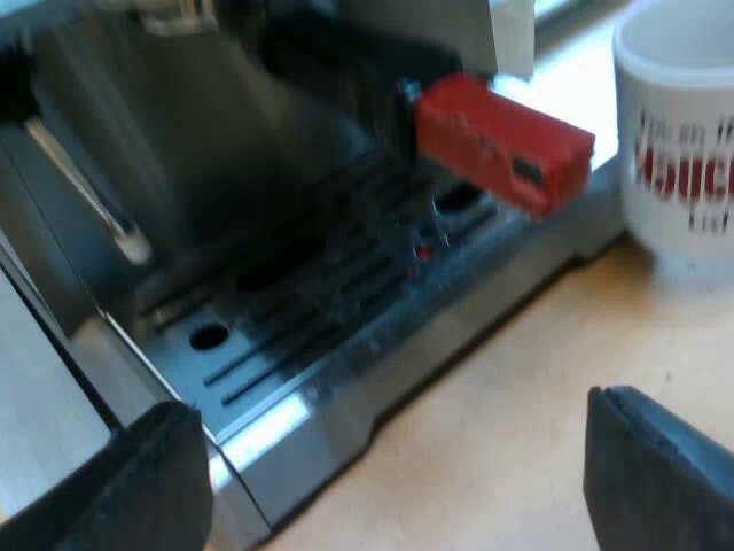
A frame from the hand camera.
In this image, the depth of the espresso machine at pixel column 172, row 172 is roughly 34.2 cm.
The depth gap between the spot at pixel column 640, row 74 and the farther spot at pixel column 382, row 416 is 5.6 cm.
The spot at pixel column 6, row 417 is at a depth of 31.8 cm.
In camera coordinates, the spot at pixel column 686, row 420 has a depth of 33.0 cm.
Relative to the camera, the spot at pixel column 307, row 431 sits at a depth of 29.7 cm.
